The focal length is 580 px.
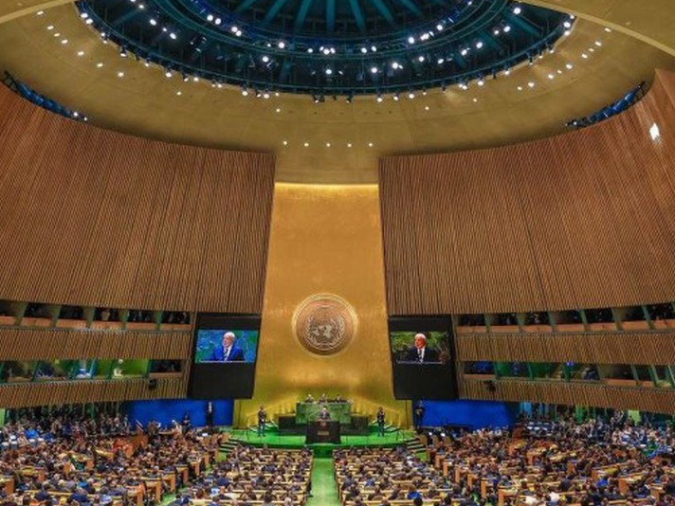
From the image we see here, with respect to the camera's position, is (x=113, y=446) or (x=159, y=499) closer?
(x=159, y=499)

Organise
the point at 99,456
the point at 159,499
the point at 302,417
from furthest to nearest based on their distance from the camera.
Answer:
1. the point at 302,417
2. the point at 99,456
3. the point at 159,499

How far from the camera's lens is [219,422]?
26.6 meters

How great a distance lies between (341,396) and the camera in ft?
90.1

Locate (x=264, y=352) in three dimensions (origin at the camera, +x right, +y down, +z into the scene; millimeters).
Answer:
(-3517, 4711, 27611)

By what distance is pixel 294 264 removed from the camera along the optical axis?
28.2 metres

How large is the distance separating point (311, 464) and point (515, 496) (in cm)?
620

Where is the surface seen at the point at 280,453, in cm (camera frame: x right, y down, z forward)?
(-204, 706, 2051)

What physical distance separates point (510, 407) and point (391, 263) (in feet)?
28.7

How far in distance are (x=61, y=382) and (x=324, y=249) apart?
13.2 metres

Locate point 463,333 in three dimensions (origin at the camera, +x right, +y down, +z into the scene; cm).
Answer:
(512, 328, 2432)

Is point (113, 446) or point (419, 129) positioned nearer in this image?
point (113, 446)

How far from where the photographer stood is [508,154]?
75.5 ft

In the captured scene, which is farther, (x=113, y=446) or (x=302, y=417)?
(x=302, y=417)

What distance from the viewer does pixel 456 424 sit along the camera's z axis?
26.6m

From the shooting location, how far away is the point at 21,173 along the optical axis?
17.8 m

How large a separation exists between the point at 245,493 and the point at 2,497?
15.9ft

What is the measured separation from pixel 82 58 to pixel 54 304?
835cm

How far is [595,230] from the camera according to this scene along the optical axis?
2062 cm

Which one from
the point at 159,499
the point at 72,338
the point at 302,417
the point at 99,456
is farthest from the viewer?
the point at 302,417

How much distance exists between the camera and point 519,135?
23.5m

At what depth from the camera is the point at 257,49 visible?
795 inches

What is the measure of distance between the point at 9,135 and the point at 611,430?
2385cm
